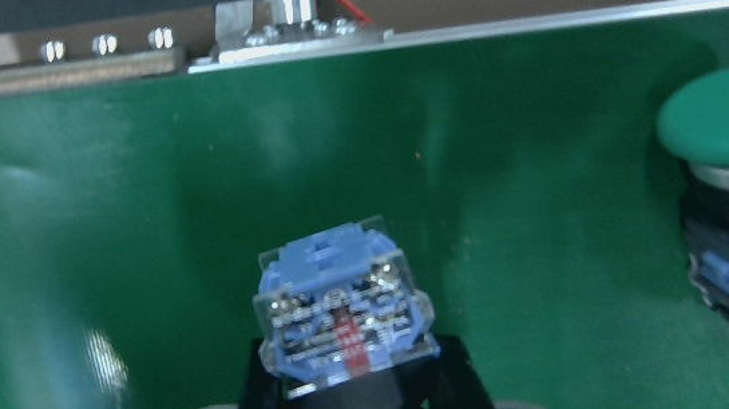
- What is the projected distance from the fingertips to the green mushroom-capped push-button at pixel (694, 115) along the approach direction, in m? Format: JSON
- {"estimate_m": 0.014}
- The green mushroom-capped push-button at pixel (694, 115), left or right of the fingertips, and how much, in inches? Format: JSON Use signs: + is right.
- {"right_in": 3.6}
